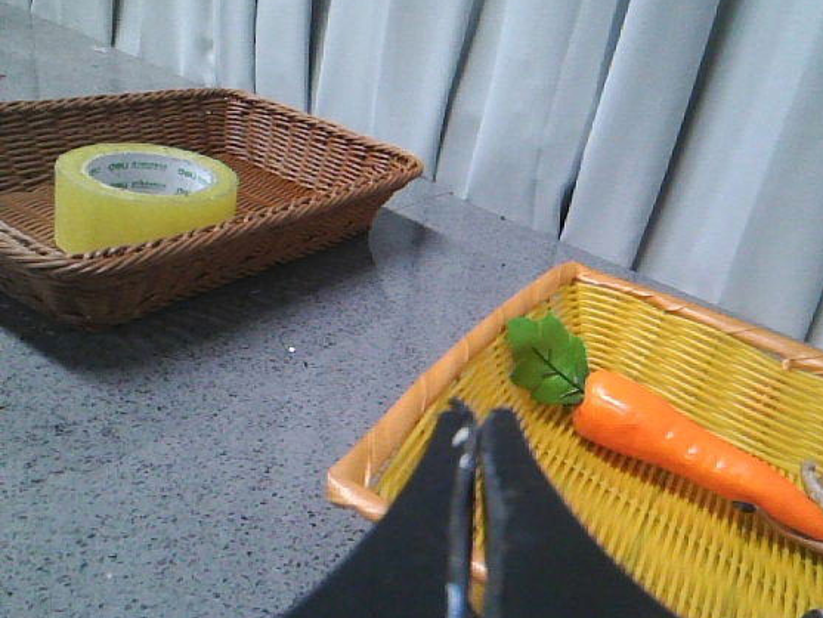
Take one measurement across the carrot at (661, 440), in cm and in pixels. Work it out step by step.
Actual size ≈ 16.8 cm
Opposite edges: (509, 336), (788, 527)
Apparent size = √((788 − 509)² + (527 − 336)²) = 338 px
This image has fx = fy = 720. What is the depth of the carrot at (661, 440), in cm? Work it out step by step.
Distance = focal length × actual size ÷ apparent size = 720 × 16.8 ÷ 338 = 35.8 cm
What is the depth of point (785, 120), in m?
0.59
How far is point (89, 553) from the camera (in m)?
0.28
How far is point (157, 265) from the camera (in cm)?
38.5
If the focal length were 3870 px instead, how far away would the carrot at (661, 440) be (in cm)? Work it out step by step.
Distance = focal length × actual size ÷ apparent size = 3870 × 16.8 ÷ 338 = 192.4 cm
